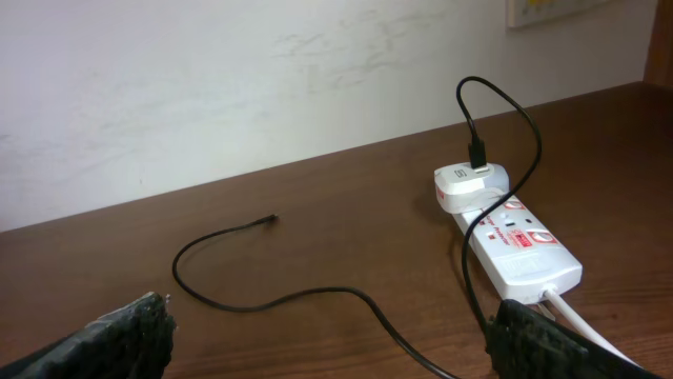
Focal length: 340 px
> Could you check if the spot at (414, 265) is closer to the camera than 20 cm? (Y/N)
N
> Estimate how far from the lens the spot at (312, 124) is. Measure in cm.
60.2 cm
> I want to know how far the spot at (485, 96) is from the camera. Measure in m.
0.599 m
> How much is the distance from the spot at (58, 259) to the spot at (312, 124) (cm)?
45.6 cm
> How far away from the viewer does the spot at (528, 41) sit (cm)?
55.4 cm
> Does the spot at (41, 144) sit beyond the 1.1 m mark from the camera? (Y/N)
N
